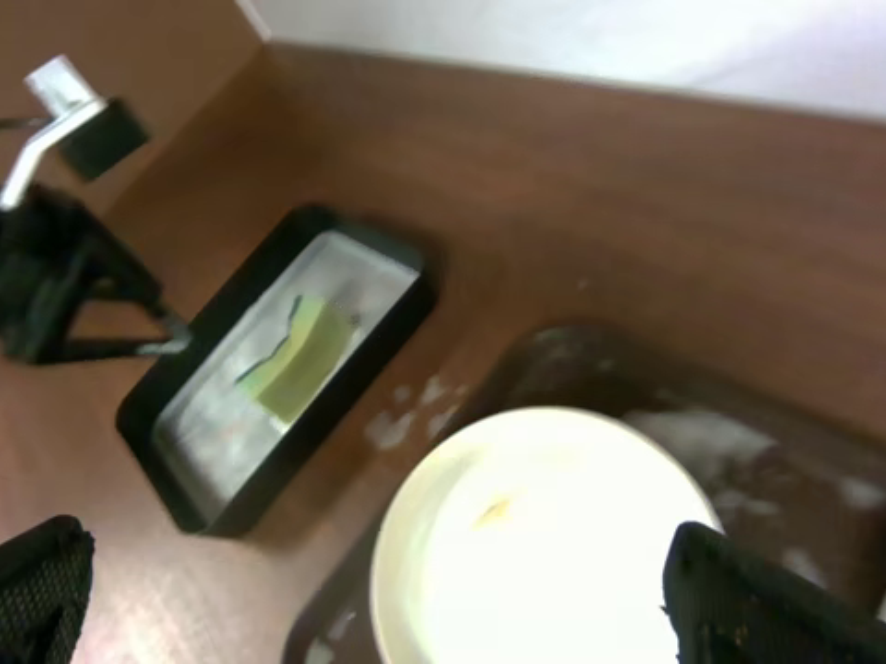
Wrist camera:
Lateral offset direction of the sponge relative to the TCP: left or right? left
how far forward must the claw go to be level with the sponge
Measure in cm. 31.9 centimetres
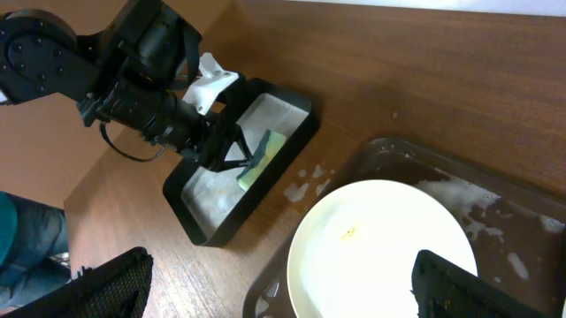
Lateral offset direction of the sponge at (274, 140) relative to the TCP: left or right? left
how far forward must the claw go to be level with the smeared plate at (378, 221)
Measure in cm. 19.3 centimetres
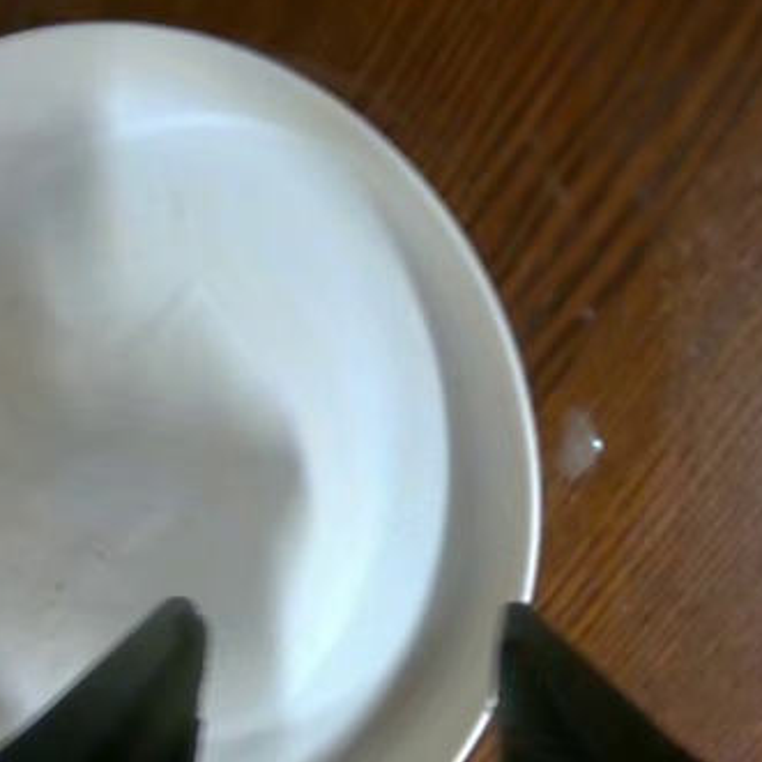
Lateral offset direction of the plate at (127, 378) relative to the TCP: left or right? left
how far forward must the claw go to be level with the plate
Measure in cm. 7.9 centimetres
